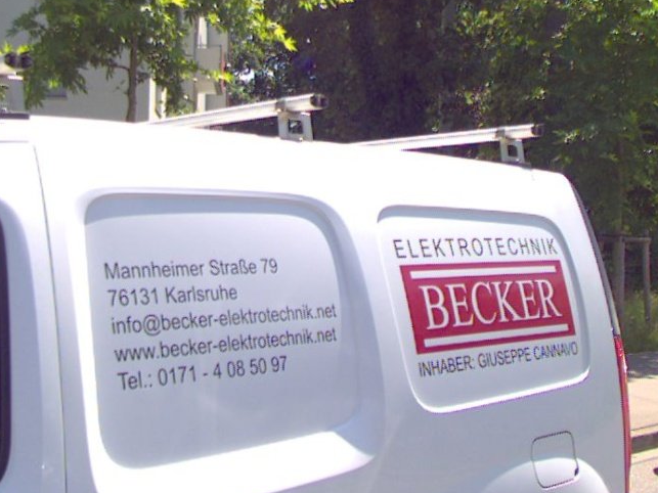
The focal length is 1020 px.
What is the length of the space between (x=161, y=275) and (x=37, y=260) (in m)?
0.30

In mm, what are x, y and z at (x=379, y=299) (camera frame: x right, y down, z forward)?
(118, 126, 2562)

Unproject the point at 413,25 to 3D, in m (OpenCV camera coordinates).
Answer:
(1.28, -3.33, 16.01)

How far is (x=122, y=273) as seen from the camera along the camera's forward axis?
81.5 inches

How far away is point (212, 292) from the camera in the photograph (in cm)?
221

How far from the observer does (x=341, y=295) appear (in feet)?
8.20

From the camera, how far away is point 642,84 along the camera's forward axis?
12.9 metres

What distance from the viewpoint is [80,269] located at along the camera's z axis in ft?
6.39

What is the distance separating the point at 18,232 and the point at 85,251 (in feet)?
0.44

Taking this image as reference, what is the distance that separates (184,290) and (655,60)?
11962mm

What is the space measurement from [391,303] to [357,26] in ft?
46.4

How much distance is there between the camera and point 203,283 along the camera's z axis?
2.22 m

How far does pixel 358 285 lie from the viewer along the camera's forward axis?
8.35 ft

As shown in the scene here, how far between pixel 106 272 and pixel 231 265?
0.32 m

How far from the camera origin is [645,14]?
1239cm

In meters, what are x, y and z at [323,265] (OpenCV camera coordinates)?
(-0.02, 0.05, 2.51)

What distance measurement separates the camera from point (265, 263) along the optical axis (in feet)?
7.59
